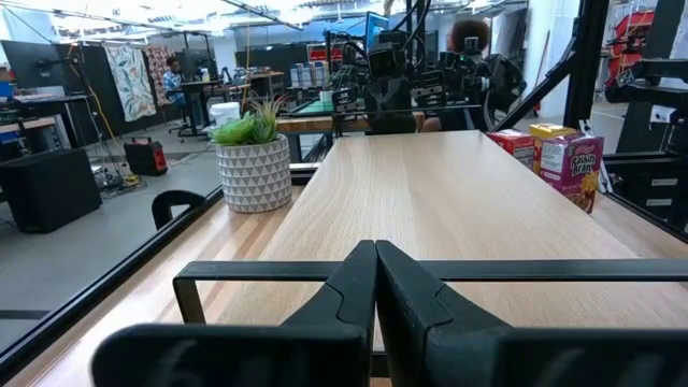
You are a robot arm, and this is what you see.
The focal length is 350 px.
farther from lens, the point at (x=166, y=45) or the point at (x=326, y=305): The point at (x=166, y=45)
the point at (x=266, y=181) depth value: 644 millimeters
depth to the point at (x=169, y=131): 6110 millimeters
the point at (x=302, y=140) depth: 2161 millimeters
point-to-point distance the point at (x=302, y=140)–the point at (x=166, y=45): 3976 millimeters
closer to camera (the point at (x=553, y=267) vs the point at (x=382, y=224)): The point at (x=553, y=267)
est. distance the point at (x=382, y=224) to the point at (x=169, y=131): 6776 millimeters
